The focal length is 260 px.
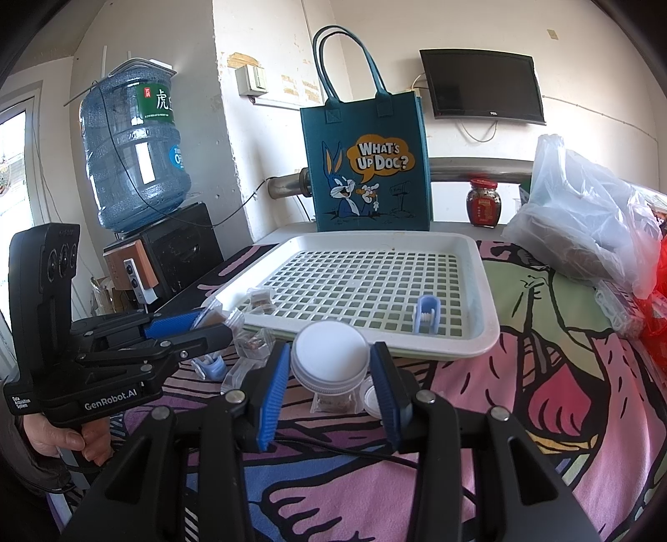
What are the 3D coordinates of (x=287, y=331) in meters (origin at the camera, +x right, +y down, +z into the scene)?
(-0.038, 0.044, 0.220)

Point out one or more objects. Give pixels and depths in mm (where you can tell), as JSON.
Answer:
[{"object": "water bottle", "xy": [134, 150]}, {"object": "white lid", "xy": [329, 355], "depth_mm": 124}, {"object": "blue clip", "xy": [426, 314], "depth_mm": 224}]

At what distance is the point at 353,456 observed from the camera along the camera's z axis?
141 mm

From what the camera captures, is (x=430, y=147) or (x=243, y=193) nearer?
(x=243, y=193)

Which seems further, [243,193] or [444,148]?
[444,148]

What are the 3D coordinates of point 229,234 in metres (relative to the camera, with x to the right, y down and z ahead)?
(-0.271, -0.126, 0.644)

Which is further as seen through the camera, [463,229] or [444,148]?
[444,148]

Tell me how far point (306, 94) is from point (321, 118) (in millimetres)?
537

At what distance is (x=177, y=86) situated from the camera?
460 millimetres

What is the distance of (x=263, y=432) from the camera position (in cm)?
6.9

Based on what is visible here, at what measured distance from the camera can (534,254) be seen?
0.314 metres

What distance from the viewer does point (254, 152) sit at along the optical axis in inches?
23.75

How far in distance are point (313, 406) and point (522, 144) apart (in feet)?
5.850

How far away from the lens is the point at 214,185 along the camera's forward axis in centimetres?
59.0

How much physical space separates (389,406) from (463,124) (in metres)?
1.691

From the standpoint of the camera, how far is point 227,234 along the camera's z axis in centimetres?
64.9

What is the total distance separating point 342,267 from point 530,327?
26.6 centimetres

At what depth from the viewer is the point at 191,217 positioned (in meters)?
0.537
